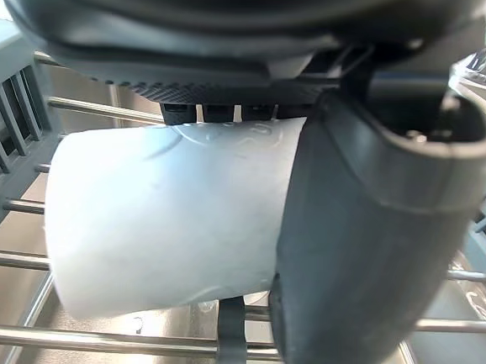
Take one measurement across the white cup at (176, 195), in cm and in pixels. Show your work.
Real span ≈ 6.1 cm
Edge pixels: (171, 126), (184, 304)
Span in the image = √((184 − 171)² + (304 − 126)²) = 178 px
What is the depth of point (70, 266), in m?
0.075
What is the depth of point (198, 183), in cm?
7.6
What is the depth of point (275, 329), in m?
0.081
